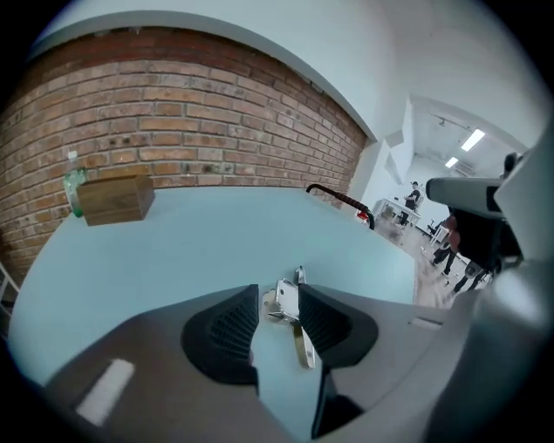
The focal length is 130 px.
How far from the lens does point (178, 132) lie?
0.377m

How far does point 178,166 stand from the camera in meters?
0.443

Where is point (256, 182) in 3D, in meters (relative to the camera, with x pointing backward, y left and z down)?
(-0.709, 0.116, -0.216)

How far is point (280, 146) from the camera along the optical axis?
0.676 metres

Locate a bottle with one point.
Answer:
[73, 185]

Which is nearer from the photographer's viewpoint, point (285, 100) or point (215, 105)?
point (215, 105)

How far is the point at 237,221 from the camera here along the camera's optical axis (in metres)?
0.378

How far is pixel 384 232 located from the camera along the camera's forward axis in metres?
2.691

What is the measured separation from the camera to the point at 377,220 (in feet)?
10.994

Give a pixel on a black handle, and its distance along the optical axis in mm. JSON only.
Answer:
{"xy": [341, 199], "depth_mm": 684}

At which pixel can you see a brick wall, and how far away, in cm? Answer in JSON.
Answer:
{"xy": [189, 119], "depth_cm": 37.6}

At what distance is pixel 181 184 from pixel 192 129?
0.767ft

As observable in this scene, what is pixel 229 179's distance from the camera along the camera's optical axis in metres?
0.610

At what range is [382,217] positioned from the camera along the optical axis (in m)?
3.638

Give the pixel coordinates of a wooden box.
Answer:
(117, 199)

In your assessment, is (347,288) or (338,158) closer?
(347,288)

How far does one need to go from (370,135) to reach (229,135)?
1326 mm

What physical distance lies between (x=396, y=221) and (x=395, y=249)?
14.156ft

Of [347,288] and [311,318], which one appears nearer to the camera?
[311,318]

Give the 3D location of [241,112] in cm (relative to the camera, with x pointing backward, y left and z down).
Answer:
(-46.8, 15.8, -48.3)

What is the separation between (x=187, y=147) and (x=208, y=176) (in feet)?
0.507
